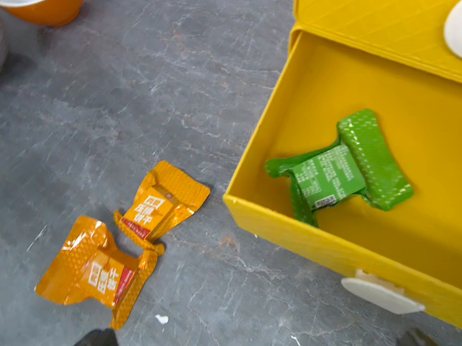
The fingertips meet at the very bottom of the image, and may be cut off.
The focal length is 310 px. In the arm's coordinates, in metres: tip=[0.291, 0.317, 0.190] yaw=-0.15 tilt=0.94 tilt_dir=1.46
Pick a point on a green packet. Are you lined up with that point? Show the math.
Green packet: at (353, 166)
Spot straight below the gripper: (268, 340)
Offset right in the picture ≈ 0.060 m
Offset up in the picture ≈ 0.098 m
Picture right, in the arm's axes = (cos(yaw), sin(yaw)) = (cos(-0.15), sin(-0.15)) = (0.989, -0.149)
Picture up, in the arm's axes = (-sin(yaw), cos(yaw)) = (0.149, 0.989)
Move = offset right × picture right + offset up × picture up = 0.060 × (0.989, -0.149) + 0.098 × (0.149, 0.989) = (0.074, 0.088) m
New position = tip + move = (0.291, 0.317) + (0.074, 0.088) = (0.365, 0.405) m
Length of the move = √(0.074² + 0.088²) = 0.115 m
Lined up (within 0.02 m)? 0.115 ≥ 0.02, so no
